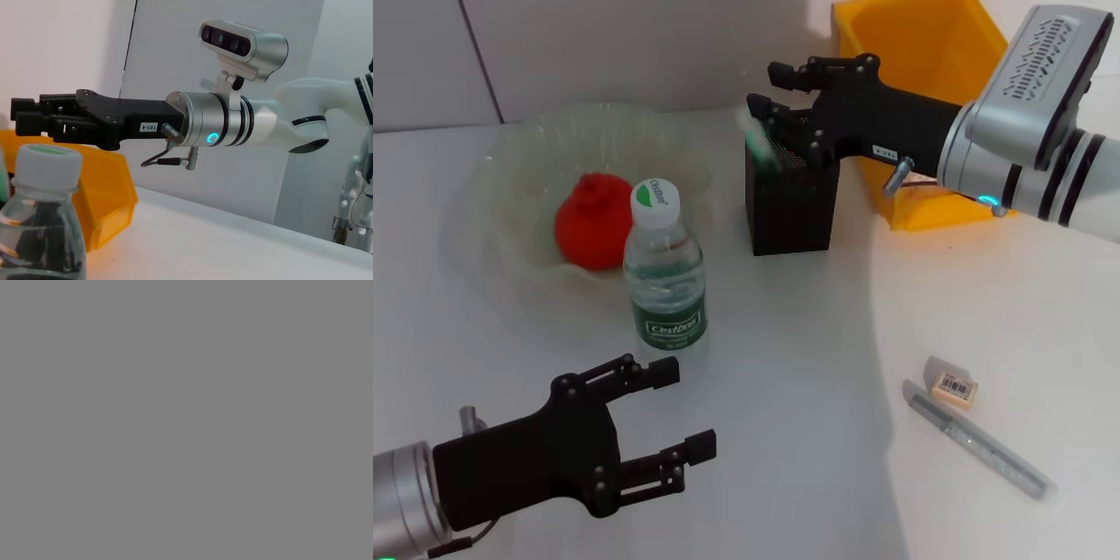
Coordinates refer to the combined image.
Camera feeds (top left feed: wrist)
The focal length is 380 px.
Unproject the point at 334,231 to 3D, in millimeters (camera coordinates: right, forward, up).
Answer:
(935, 2465, -578)

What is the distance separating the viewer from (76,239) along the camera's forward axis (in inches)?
8.00

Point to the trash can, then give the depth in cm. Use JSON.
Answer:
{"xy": [105, 200], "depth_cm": 54.8}

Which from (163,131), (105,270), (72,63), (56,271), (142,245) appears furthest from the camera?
(72,63)

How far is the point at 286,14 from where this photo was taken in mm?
816

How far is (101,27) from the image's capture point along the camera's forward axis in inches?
30.30

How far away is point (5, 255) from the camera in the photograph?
178 mm

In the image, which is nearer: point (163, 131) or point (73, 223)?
point (73, 223)

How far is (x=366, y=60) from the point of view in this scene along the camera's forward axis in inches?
94.26

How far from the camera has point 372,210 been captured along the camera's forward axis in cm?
174.4

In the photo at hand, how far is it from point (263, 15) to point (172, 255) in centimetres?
54.3

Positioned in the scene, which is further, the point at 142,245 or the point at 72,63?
the point at 72,63

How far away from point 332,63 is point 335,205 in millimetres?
901

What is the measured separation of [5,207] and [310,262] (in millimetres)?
566

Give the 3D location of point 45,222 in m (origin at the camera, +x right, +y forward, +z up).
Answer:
(-0.069, 0.190, -0.041)

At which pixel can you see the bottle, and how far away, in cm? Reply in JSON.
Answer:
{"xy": [36, 227], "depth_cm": 18.7}

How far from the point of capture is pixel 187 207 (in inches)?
32.18

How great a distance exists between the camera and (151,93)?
0.894 metres

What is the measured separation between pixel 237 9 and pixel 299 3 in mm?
129
